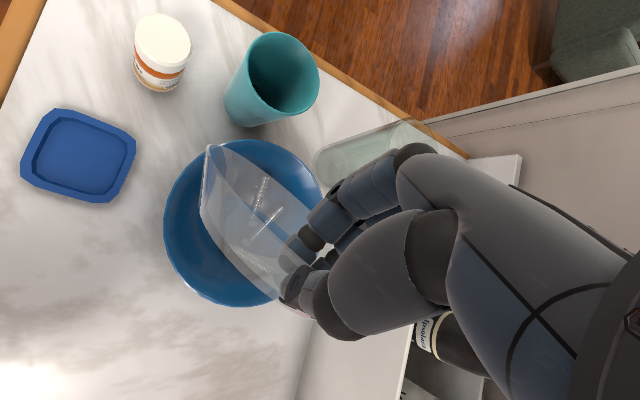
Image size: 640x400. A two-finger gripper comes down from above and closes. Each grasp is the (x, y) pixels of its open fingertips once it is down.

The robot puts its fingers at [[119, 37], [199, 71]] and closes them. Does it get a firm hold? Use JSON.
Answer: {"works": true}

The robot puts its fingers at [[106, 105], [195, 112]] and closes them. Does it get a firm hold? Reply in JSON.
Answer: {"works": false, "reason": "misses"}

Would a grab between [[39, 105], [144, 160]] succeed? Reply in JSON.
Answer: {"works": true}

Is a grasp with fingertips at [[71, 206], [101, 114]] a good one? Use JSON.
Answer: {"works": true}

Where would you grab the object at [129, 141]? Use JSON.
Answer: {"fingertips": [[84, 209], [88, 106]]}

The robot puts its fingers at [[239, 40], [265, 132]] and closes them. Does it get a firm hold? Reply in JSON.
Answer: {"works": true}

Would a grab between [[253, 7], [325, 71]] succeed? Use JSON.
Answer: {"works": false, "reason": "slips"}

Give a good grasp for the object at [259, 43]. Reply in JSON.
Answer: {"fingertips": [[238, 40], [299, 125]]}

